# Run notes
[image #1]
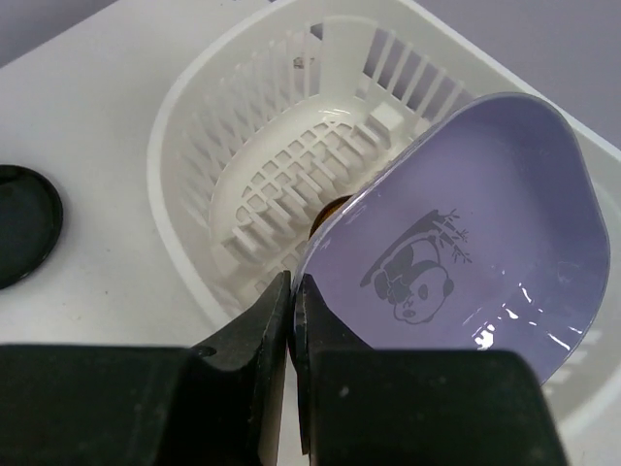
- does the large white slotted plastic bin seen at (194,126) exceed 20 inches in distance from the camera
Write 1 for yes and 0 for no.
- 0
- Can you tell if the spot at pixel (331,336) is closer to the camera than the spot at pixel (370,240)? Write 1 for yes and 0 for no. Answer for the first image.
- 1
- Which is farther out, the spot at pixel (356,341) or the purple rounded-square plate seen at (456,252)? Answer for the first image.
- The purple rounded-square plate seen at (456,252).
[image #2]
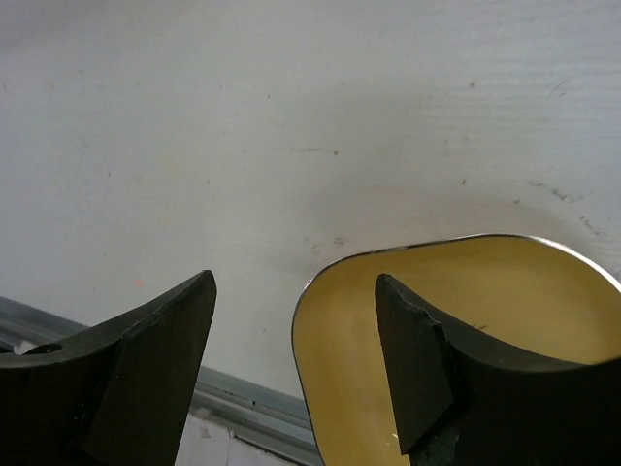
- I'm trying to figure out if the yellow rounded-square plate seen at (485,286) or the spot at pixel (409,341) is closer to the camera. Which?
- The spot at pixel (409,341).
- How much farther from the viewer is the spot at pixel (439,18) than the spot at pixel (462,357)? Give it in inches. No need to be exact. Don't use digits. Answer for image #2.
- Four inches.
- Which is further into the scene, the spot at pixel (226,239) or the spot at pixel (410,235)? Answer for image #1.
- The spot at pixel (226,239).
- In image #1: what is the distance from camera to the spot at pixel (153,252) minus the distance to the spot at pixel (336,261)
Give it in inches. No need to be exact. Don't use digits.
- Ten inches.
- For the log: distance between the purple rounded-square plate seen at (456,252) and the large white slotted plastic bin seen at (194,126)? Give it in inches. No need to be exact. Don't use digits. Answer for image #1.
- Ten inches.
